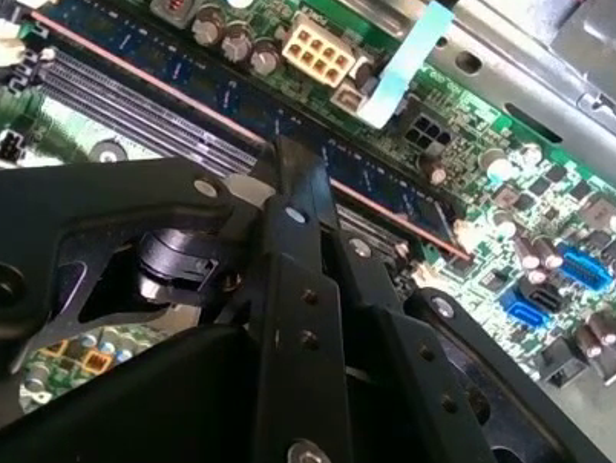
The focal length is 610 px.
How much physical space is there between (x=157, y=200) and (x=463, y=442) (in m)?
0.058

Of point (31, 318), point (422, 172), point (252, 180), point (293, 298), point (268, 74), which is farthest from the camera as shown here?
point (422, 172)

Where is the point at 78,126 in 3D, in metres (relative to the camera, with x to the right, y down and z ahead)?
(-0.072, -0.033, 0.184)

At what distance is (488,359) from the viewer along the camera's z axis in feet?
0.356

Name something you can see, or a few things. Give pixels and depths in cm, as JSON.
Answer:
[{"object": "ram", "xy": [164, 54], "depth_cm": 15.4}, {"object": "white latch", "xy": [2, 43], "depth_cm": 15.2}]

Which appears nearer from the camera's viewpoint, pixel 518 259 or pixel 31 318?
pixel 31 318

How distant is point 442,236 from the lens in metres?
0.184

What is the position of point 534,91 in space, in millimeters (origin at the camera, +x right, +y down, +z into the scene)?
(73, -46, 198)

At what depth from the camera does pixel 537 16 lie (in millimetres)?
189

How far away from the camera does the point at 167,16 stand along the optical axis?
158mm

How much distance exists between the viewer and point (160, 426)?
6.9 centimetres

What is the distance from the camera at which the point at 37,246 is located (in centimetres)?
7.5

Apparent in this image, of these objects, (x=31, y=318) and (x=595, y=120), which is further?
(x=595, y=120)

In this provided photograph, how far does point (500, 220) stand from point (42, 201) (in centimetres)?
16.5

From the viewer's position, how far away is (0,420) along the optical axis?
0.211 ft

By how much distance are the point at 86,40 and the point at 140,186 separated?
0.063 meters

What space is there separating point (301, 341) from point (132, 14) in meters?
0.116

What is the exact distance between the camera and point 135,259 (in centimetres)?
10.6
